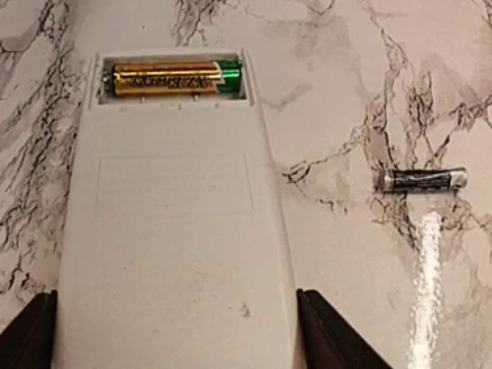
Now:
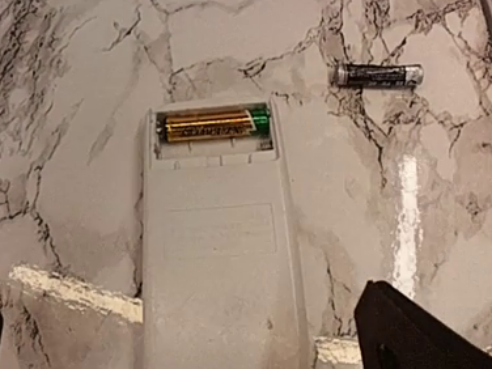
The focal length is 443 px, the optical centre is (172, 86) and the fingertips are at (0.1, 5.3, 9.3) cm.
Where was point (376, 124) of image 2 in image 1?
[419, 231]
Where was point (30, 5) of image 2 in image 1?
[62, 89]
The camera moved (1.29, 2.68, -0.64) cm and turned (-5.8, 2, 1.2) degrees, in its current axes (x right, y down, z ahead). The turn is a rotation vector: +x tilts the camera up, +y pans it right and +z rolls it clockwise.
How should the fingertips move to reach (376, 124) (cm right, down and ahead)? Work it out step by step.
Same point in image 1: (419, 231)
Lens distortion: too large to triangulate
Depth by eye ≈ 17.8 cm
Right of the camera ≈ 8.8 cm
Down from the camera ≈ 1.7 cm
Offset = (right, down, depth) - fingertips = (8.8, 1.7, 17.8) - (0.1, 5.3, 9.3) = (8.7, -3.6, 8.5) cm
Between the fingers? no
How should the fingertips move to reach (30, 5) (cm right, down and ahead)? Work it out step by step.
Same point in image 1: (62, 89)
Lens distortion: too large to triangulate
Depth by eye ≈ 25.5 cm
Right of the camera ≈ -8.6 cm
Down from the camera ≈ -4.9 cm
Offset = (right, down, depth) - fingertips = (-8.6, -4.9, 25.5) - (0.1, 5.3, 9.3) = (-8.7, -10.2, 16.2) cm
Between the fingers? no
